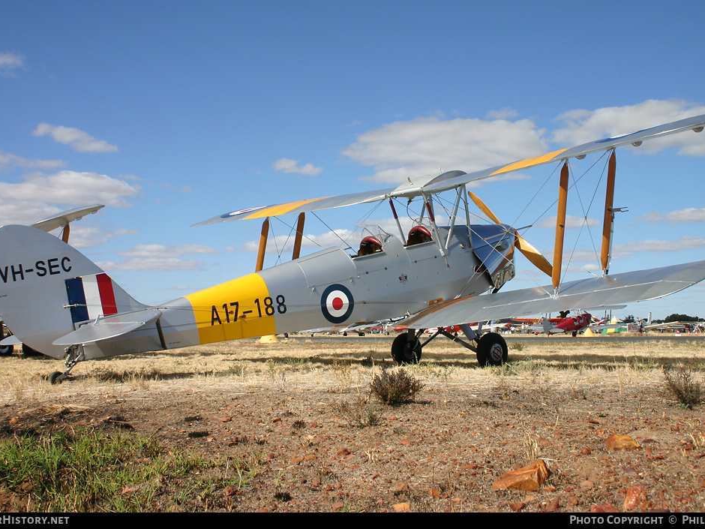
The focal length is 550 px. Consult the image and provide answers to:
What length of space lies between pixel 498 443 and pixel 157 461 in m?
2.77

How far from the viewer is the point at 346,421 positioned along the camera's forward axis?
5545mm

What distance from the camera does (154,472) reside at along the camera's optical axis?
4176 millimetres

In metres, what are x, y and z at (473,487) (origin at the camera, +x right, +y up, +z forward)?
(0.83, -1.52, 3.73)

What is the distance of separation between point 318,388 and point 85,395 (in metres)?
3.13

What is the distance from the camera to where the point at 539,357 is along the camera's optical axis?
1418cm

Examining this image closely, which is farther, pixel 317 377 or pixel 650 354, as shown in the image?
pixel 650 354

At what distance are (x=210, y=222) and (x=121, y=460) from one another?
421 inches

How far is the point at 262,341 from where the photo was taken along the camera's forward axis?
2860 cm

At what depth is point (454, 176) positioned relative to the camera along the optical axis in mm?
12268

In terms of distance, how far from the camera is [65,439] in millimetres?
5020

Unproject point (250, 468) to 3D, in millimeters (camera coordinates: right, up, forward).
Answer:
(-792, -1591, 4291)

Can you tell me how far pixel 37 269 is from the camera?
9.28 m

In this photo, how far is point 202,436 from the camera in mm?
5194

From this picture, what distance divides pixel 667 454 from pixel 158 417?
485cm

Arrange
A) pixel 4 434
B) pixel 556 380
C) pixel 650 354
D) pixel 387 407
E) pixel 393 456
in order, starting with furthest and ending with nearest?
pixel 650 354
pixel 556 380
pixel 387 407
pixel 4 434
pixel 393 456

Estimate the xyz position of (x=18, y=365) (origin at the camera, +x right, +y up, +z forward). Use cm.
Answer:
(-891, -268, 1480)

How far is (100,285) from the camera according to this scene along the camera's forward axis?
9790mm

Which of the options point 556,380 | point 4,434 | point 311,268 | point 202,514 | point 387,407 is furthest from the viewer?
point 311,268

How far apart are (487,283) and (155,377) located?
7746 millimetres

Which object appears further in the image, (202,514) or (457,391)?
(457,391)

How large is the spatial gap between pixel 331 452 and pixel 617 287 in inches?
321

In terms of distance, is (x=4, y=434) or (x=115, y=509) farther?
(x=4, y=434)
